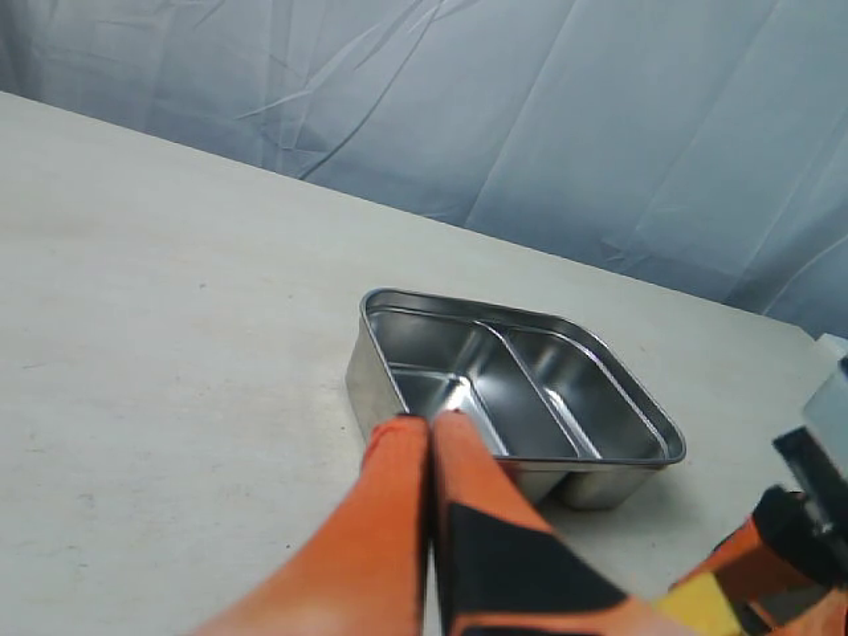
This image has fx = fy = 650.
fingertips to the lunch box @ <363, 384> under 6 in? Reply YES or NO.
NO
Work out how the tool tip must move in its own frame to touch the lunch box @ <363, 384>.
left 1.5 in / down 5.2 in / forward 10.5 in
